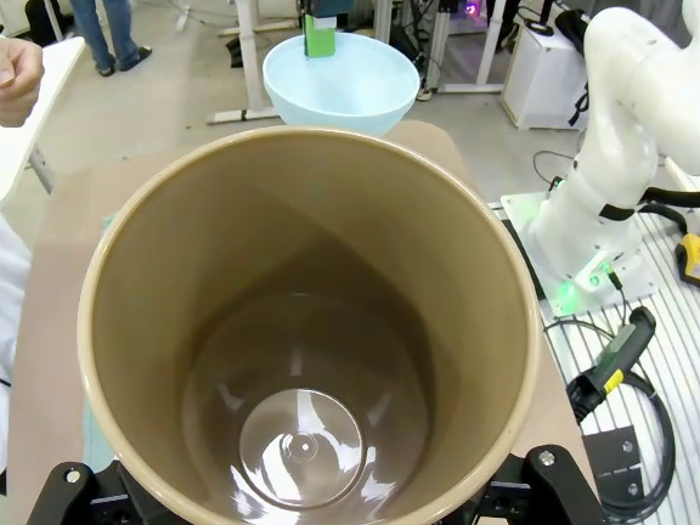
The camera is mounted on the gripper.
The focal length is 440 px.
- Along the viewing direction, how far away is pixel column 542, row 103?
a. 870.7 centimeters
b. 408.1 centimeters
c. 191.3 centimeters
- c
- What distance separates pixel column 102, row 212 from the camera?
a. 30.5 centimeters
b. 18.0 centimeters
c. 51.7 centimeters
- c
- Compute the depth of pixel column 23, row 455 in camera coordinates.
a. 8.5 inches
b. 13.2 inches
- b
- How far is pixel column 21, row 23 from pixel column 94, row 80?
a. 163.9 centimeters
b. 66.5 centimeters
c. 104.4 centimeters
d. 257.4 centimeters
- c
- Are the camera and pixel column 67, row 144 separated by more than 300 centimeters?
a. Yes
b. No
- b
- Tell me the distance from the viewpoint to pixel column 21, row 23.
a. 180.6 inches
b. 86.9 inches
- b
